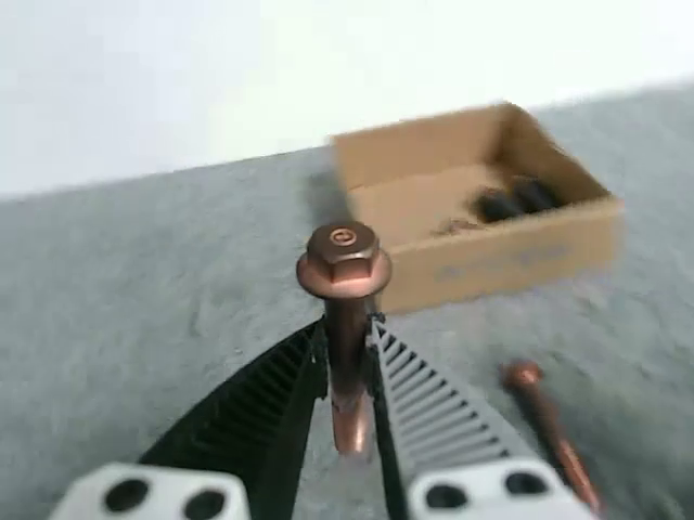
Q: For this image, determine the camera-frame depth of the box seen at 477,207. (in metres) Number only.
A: 0.395
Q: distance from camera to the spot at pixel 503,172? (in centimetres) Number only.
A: 40.9
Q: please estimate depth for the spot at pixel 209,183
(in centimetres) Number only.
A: 46.8
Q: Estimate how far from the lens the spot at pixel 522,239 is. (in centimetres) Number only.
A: 28.5
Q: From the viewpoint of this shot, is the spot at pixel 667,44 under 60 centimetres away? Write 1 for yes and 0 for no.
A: 1
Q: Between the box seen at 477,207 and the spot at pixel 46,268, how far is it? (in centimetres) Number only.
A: 34.6
